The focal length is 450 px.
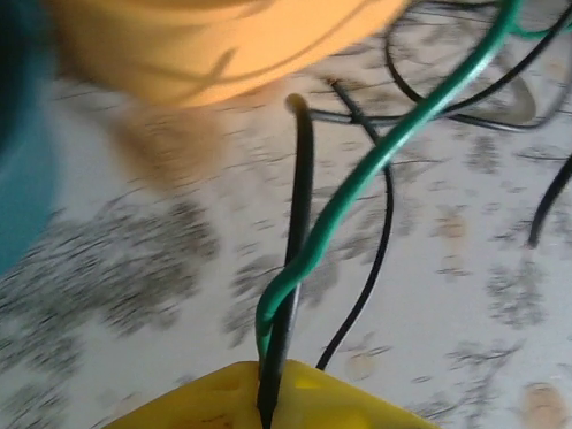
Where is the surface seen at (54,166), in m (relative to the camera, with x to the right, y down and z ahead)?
(-0.068, -0.014, 0.127)

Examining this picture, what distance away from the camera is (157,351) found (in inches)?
5.46

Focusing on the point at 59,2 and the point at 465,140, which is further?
the point at 465,140

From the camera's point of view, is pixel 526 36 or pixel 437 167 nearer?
pixel 437 167

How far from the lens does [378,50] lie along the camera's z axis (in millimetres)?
195

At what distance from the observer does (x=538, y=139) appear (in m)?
0.195

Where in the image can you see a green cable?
(371, 165)

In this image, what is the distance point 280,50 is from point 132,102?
5.9 centimetres

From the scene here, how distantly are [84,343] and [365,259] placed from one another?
9.8 centimetres

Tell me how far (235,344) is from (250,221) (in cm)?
4.3

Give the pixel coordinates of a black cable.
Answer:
(300,209)

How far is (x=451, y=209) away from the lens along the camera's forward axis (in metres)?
0.176

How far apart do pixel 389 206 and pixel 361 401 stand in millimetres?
107

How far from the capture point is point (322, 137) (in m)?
0.175

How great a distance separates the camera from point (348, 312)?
0.155 metres

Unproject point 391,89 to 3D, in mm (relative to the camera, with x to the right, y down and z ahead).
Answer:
(44, -52, 189)

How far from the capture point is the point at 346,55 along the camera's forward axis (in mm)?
190

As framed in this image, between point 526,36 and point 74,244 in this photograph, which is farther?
point 526,36

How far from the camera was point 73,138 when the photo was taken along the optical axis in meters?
0.156
